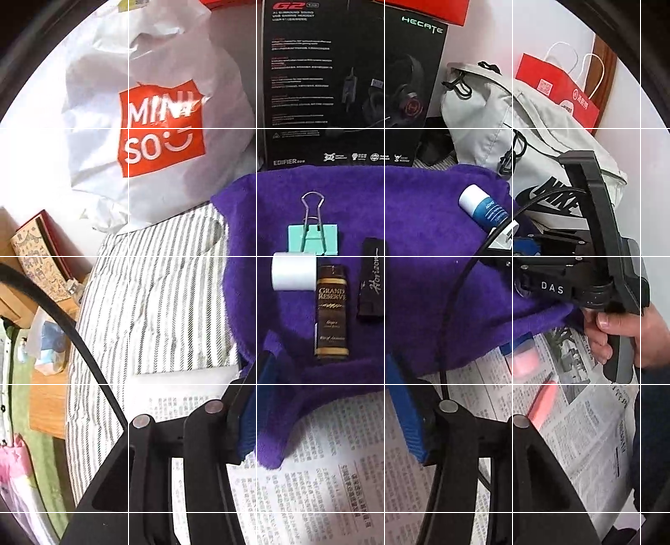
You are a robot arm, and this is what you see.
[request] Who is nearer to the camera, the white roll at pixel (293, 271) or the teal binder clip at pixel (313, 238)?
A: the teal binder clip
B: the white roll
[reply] B: the white roll
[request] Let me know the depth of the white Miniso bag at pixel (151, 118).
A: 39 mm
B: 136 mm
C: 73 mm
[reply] B: 136 mm
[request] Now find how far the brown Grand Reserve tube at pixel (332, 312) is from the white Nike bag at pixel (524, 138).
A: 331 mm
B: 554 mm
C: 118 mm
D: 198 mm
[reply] A: 331 mm
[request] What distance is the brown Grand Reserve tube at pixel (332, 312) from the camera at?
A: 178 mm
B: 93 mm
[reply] A: 178 mm
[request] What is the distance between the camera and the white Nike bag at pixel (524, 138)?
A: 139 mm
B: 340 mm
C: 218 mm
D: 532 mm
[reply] C: 218 mm
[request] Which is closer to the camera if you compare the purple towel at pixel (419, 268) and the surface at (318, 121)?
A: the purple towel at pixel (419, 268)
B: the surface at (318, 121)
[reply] A: the purple towel at pixel (419, 268)
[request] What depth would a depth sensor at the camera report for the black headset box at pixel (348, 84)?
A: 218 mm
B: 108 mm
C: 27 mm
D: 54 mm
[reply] A: 218 mm
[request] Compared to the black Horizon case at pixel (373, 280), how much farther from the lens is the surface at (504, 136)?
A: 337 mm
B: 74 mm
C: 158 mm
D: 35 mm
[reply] D: 35 mm
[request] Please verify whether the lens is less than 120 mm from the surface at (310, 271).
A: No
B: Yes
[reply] A: No
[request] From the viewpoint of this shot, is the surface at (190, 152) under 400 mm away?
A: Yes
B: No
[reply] A: Yes
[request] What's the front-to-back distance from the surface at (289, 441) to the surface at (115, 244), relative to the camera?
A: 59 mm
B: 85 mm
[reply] B: 85 mm
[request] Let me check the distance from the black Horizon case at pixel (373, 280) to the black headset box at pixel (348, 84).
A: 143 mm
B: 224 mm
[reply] B: 224 mm
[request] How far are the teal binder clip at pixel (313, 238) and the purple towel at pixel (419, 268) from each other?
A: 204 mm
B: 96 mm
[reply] B: 96 mm
